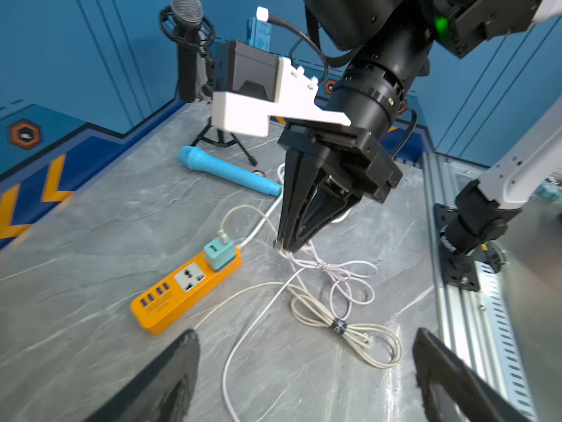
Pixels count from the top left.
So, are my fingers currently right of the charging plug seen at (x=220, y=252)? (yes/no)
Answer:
yes
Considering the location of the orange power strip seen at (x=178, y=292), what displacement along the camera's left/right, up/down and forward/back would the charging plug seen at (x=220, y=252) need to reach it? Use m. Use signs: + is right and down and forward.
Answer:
-0.062, 0.054, 0.001
